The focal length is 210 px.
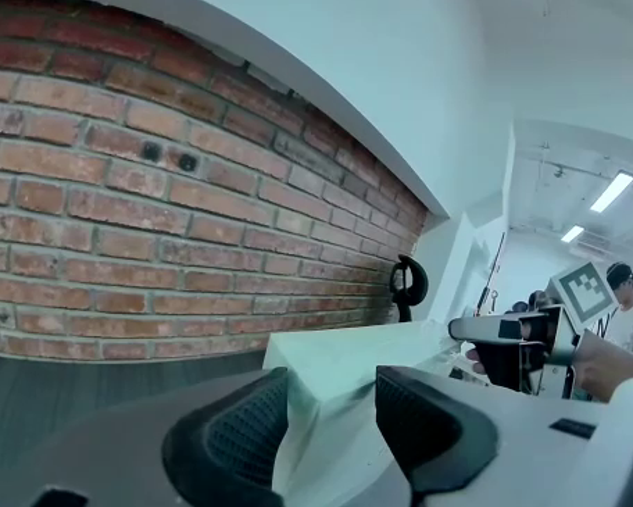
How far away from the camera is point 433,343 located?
0.453 ft

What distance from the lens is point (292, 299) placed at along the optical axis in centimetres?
61.9

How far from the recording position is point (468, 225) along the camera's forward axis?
103.2 cm

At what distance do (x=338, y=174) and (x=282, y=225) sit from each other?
232 millimetres

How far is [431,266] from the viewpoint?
99.5 cm

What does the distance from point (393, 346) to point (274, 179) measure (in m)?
0.459

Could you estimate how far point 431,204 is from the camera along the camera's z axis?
883 mm

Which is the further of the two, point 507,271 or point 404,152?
point 507,271

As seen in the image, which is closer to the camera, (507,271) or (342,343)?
(342,343)

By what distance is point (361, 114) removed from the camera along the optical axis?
42.1cm

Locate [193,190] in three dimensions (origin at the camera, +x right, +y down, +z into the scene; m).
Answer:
(-0.246, -0.125, 0.384)

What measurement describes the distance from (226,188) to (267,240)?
0.159 m

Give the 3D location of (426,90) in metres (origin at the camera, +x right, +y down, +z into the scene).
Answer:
(0.356, -0.552, 0.544)

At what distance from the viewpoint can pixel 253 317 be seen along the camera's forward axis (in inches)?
21.58

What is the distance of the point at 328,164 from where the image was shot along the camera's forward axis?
0.569 m

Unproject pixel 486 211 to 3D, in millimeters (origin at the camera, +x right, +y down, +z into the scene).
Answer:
(963, -249, 965)

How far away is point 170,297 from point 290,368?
43.1 cm

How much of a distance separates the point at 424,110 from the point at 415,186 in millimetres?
281

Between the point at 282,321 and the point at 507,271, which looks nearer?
the point at 282,321

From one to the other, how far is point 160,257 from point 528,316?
1.890 ft

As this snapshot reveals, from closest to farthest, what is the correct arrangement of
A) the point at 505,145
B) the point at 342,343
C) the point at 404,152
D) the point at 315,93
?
the point at 342,343, the point at 315,93, the point at 404,152, the point at 505,145

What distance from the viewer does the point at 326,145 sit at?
54.7 cm

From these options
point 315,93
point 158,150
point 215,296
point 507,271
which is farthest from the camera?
point 507,271
